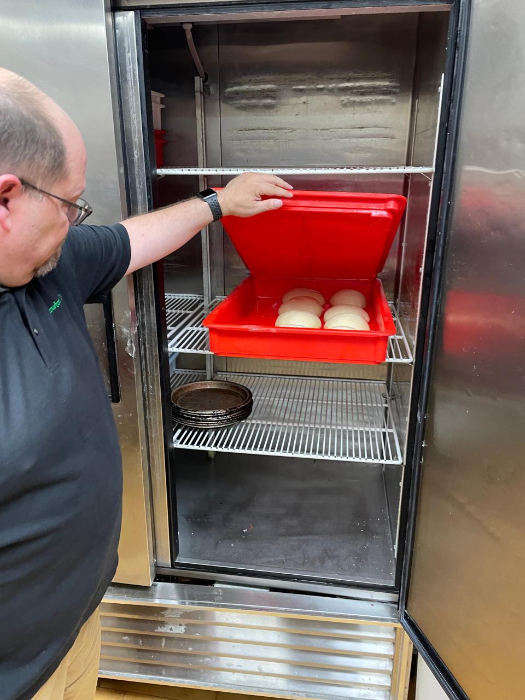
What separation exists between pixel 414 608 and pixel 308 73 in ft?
5.48

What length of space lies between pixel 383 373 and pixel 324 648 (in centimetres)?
99

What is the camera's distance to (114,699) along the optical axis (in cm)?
151

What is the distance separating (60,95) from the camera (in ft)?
3.59

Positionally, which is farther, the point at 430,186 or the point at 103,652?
the point at 103,652

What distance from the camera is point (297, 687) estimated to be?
4.58 feet

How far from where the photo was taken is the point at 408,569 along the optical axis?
4.30ft

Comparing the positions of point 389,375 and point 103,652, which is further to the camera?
point 389,375

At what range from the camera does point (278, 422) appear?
5.63 ft

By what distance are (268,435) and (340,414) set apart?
31cm

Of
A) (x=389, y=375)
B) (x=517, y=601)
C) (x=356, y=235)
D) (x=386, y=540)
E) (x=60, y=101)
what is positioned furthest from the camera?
(x=389, y=375)

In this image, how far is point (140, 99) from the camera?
43.4 inches

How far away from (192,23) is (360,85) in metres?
0.57

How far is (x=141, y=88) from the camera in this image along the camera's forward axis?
1.10 m

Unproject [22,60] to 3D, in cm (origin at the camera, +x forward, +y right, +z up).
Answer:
(108, -53, 64)

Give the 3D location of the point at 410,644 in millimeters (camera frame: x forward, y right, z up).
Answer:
(1296, 392, -777)

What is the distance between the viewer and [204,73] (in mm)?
1692

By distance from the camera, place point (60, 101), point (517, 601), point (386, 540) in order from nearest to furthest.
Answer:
point (517, 601) → point (60, 101) → point (386, 540)

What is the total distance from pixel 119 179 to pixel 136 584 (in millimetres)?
1126

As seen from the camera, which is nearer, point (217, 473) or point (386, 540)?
point (386, 540)

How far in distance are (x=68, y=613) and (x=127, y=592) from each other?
540mm

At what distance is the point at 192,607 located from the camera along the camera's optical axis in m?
1.38

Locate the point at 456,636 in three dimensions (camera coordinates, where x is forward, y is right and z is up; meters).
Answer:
(1.09, 0.43, -0.64)
